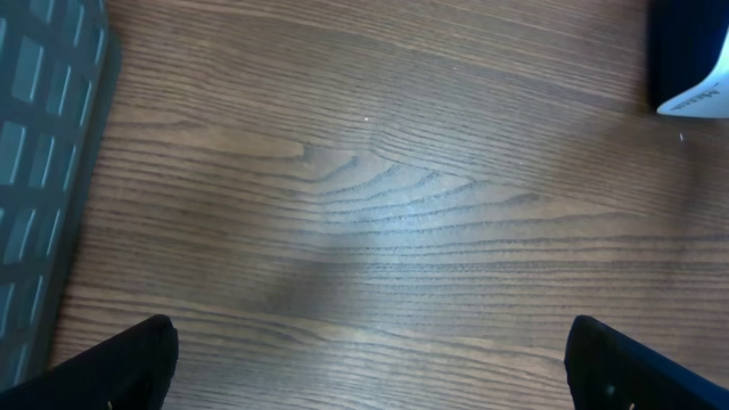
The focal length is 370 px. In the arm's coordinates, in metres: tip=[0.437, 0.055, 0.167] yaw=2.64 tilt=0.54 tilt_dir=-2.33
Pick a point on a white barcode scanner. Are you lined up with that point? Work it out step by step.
White barcode scanner: pixel (687, 23)
Going straight down, the gripper lands at: (327, 268)
Error right in the picture ≈ 0.270 m
Error up in the picture ≈ 0.188 m
Picture right, in the arm's axes = (cos(yaw), sin(yaw)) = (cos(2.64), sin(2.64)) = (-0.877, 0.481)
Picture up, in the arm's axes = (-sin(yaw), cos(yaw)) = (-0.481, -0.877)
Move = error right × picture right + error up × picture up = 0.270 × (-0.877, 0.481) + 0.188 × (-0.481, -0.877) = (-0.327, -0.035) m
New position = tip + move = (0.437, 0.055) + (-0.327, -0.035) = (0.110, 0.020) m
Distance to move = √((-0.327)² + (-0.035)²) = 0.329 m
Lined up (within 0.02 m)? 0.329 ≥ 0.02, so no
